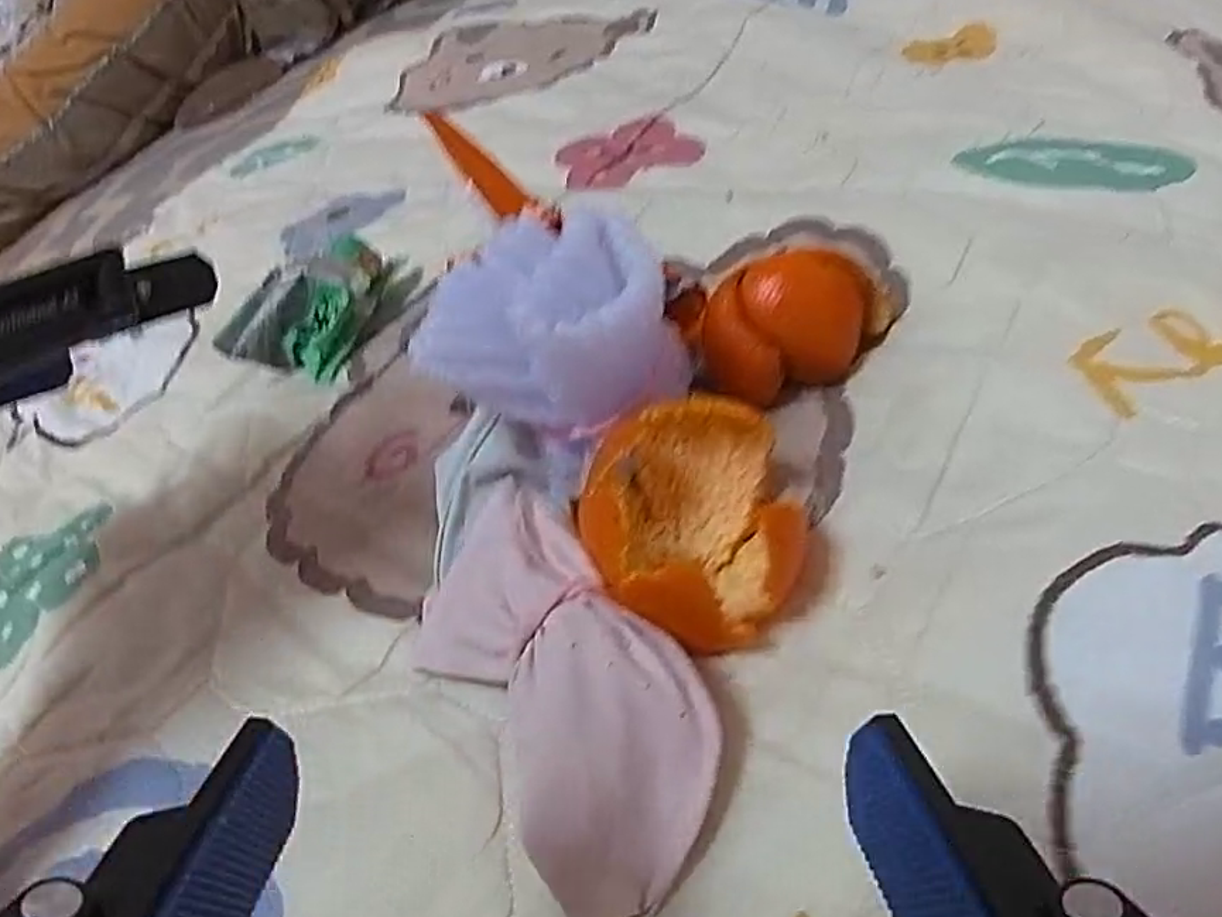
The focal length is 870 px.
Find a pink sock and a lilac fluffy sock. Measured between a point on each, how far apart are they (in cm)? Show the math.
Pink sock: at (594, 710), depth: about 18.3 cm
Lilac fluffy sock: at (555, 315), depth: about 21.2 cm
Gap across the image: about 9.1 cm
Depth gap = 21.2 - 18.3 = 2.9 cm
Total distance = sqrt(gap across the image^2 + depth gap^2) = sqrt(9.1^2 + 2.9^2) = 9.6 cm
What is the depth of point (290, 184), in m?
0.590
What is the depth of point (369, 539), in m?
0.285
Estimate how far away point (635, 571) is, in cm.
20.3
